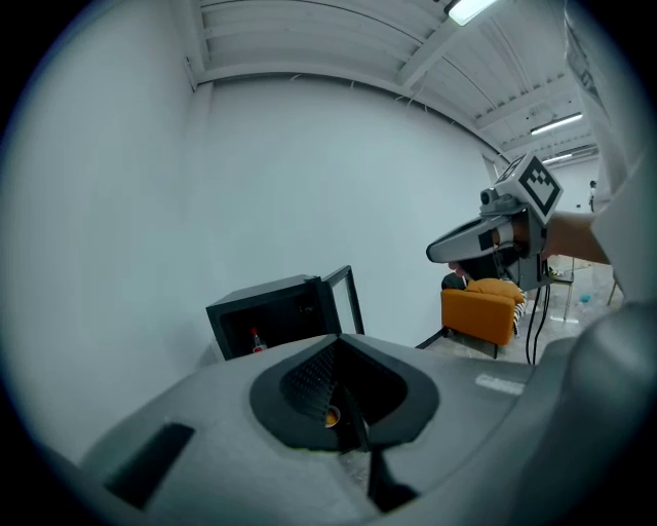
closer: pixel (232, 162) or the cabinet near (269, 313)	cabinet near (269, 313)
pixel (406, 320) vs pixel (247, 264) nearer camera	pixel (247, 264)
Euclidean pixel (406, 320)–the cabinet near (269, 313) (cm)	94.1
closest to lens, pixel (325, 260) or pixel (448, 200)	pixel (325, 260)
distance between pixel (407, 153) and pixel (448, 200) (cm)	55.3
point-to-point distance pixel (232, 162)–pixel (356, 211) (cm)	72.9
